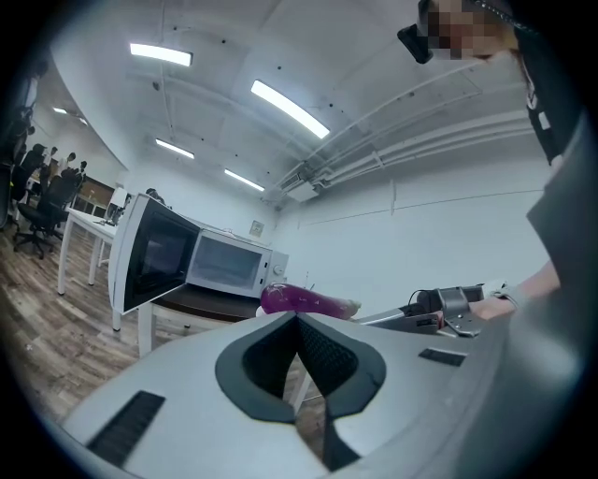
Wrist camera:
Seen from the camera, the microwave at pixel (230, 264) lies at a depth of 1.9 feet.
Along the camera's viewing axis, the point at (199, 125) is 7.7 feet out.
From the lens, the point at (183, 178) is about 11.2 feet away.
